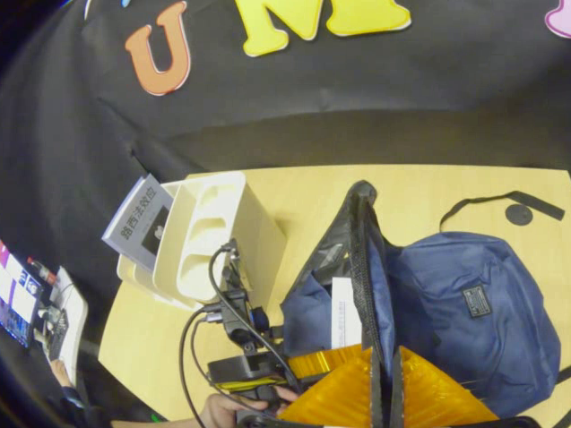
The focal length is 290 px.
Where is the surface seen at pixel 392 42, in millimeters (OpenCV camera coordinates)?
(145, -333, 381)

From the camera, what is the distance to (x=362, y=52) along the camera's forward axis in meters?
0.426

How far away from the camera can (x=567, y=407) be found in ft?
0.493

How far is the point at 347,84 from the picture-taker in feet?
1.621

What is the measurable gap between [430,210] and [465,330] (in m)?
0.278

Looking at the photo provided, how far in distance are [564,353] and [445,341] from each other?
7.66 inches

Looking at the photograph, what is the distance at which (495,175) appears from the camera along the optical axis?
0.471 meters

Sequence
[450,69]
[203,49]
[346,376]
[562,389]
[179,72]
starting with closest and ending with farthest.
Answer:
[346,376] → [562,389] → [450,69] → [203,49] → [179,72]

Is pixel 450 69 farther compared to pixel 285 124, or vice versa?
pixel 285 124

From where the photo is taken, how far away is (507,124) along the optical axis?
0.375 meters

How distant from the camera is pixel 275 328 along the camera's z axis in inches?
17.93

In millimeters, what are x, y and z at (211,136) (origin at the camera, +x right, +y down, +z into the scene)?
(-234, -250, 803)

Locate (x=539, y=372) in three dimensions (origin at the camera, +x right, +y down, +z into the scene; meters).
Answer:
(0.287, 0.229, 0.195)

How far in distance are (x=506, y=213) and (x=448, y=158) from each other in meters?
0.189

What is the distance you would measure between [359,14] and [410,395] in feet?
1.793

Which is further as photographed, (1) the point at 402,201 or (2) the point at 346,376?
(1) the point at 402,201

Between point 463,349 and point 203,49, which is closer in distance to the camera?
point 463,349

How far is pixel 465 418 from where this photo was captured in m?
0.057

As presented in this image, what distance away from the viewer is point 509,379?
0.214 meters

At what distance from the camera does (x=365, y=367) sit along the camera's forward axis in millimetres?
109

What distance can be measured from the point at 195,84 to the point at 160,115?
23.9cm

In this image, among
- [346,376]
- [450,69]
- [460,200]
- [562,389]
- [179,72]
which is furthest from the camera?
[179,72]

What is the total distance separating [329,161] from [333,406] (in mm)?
672
